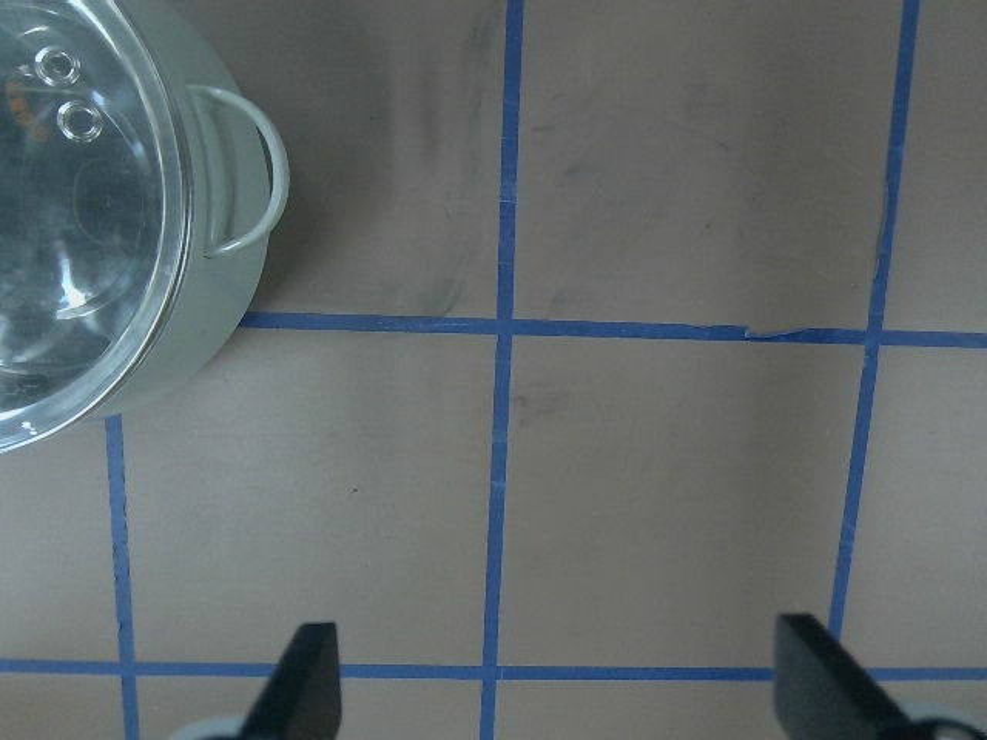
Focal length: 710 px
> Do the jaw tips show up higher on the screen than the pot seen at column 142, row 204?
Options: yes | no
no
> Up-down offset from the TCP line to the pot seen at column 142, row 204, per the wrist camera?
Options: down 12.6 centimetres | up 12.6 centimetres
up 12.6 centimetres
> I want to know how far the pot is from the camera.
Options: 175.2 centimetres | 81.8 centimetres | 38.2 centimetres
38.2 centimetres
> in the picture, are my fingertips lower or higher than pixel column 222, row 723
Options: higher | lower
higher
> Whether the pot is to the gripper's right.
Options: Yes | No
No
